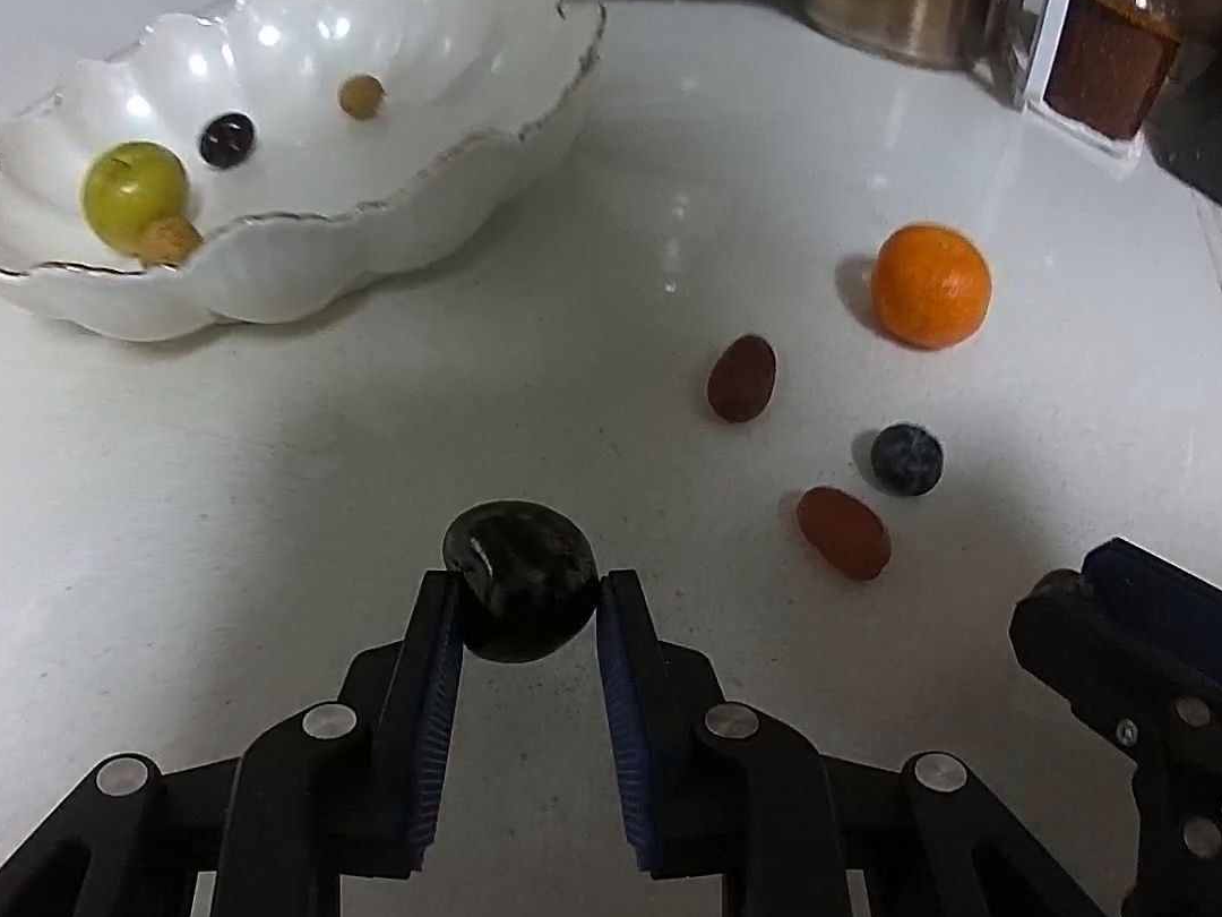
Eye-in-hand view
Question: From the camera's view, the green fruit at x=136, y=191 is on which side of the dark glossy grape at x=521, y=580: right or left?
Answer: Left.

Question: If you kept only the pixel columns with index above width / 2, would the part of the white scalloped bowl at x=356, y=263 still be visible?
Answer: No.

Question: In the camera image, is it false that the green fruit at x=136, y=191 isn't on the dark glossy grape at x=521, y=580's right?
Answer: No.

